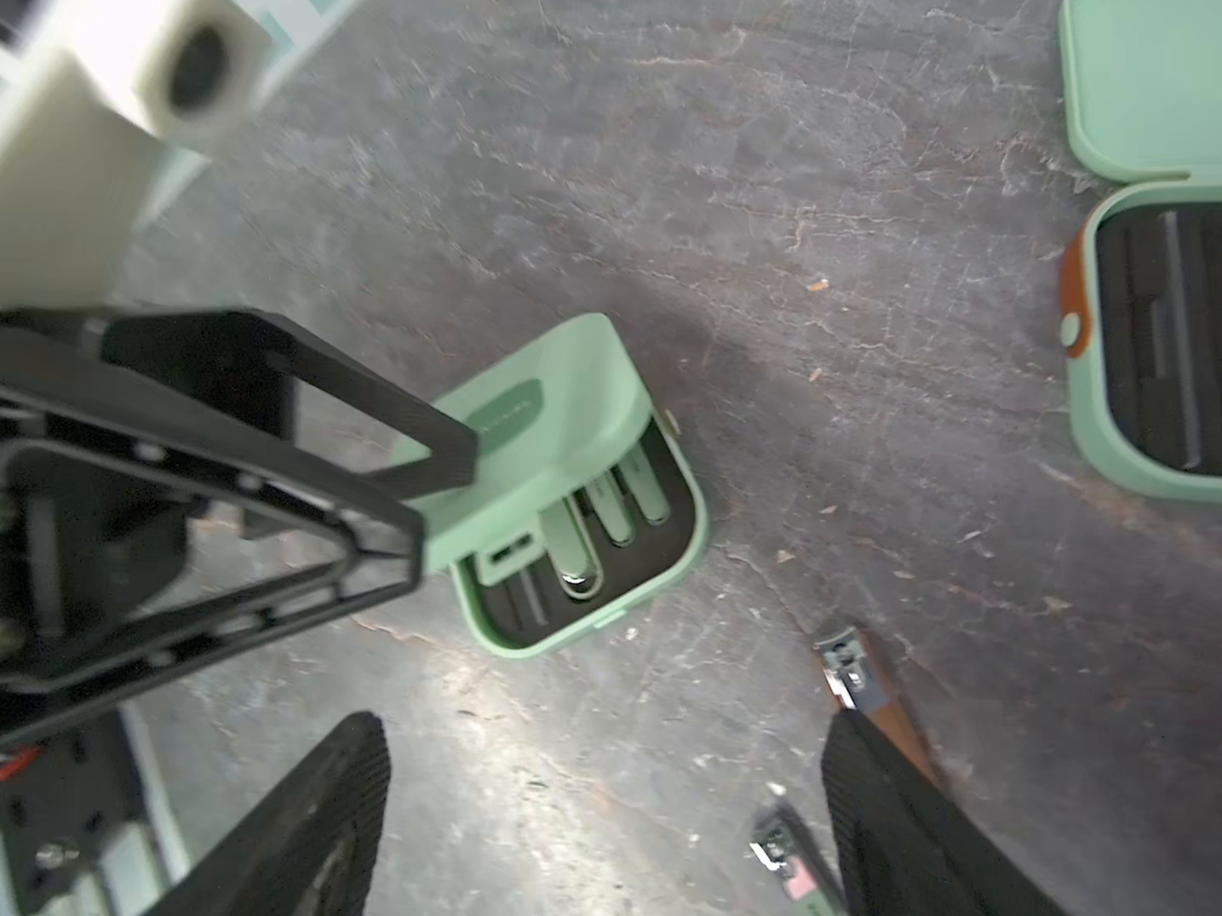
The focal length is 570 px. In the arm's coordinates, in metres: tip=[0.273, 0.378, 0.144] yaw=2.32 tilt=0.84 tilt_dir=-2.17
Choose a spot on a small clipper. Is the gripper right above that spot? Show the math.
Small clipper: pixel (787, 856)
Going straight down, the gripper lands at: (693, 704)
Error right in the picture ~ 0.031 m
Error up in the picture ~ -0.043 m
Picture right, in the arm's axes = (cos(yaw), sin(yaw)) = (cos(2.32), sin(2.32)) = (-0.681, 0.732)
Picture up, in the arm's axes = (-sin(yaw), cos(yaw)) = (-0.732, -0.681)
Move = error right * picture right + error up * picture up = 0.031 * (-0.681, 0.732) + (-0.043) * (-0.732, -0.681) = (0.010, 0.052) m
New position = tip + move = (0.273, 0.378) + (0.010, 0.052) = (0.283, 0.430) m
Distance to move = sqrt(0.010**2 + 0.052**2) = 0.053 m
Lined up (within 0.02 m)? 0.053 >= 0.02, so no
